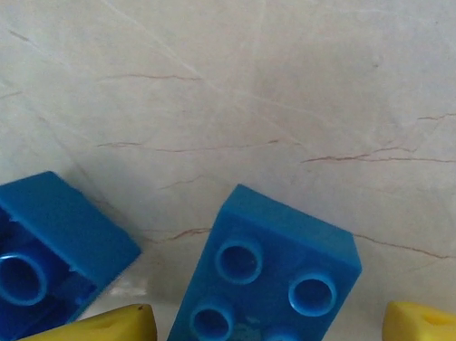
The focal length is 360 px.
how far is the blue lego at (277, 272) off the gripper line vertically in the hand cam
Use mm. Reply in plain English. I'd say 25 mm up.
Which way is the blue lego at (277, 272) from the fingertips, left or right, and how far? Use mm. Reply in plain English. 2 mm to the right or so.
Find the distance between the blue lego at (277, 272) and the camera. Use mm. Reply in plain English. The blue lego at (277, 272) sits about 73 mm away.
